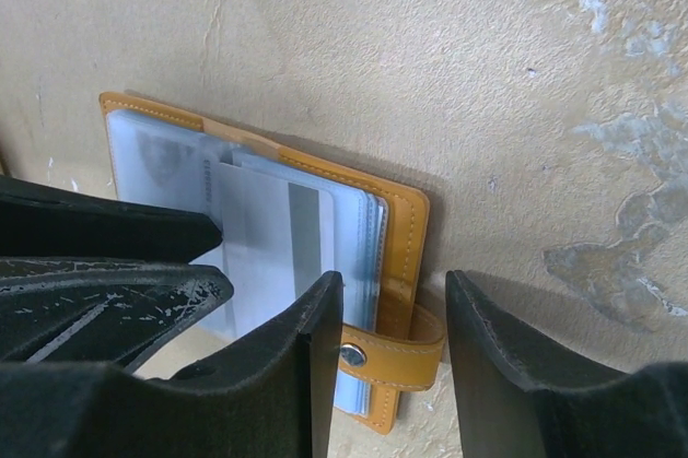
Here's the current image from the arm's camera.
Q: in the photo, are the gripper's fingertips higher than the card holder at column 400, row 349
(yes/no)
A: yes
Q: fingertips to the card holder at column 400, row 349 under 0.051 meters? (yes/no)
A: yes
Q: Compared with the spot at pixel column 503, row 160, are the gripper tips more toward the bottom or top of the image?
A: bottom
